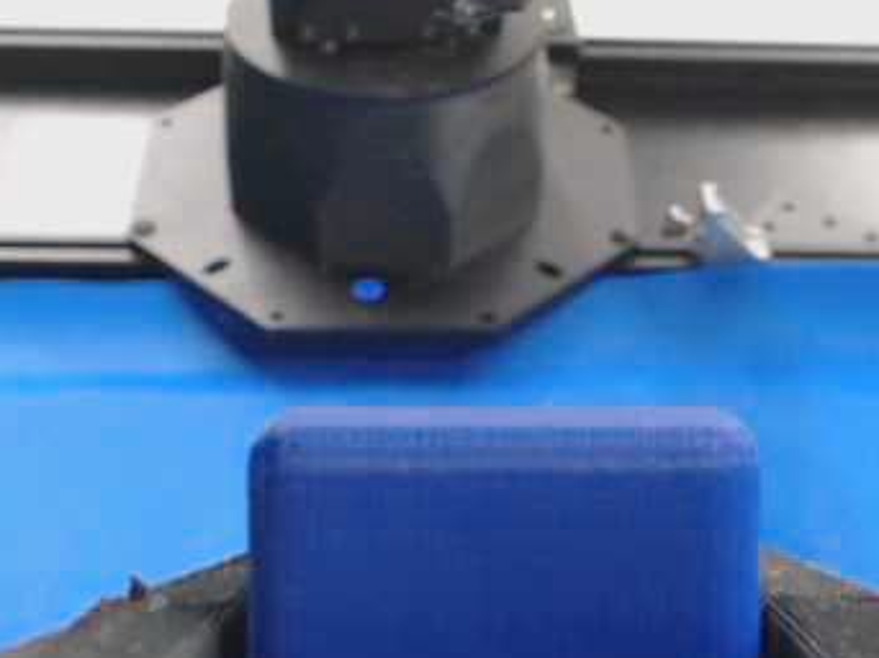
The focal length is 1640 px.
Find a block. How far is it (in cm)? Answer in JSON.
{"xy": [505, 646], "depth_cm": 12.9}
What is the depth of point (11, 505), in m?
0.564
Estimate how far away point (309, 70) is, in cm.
58.4
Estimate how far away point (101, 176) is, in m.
0.708
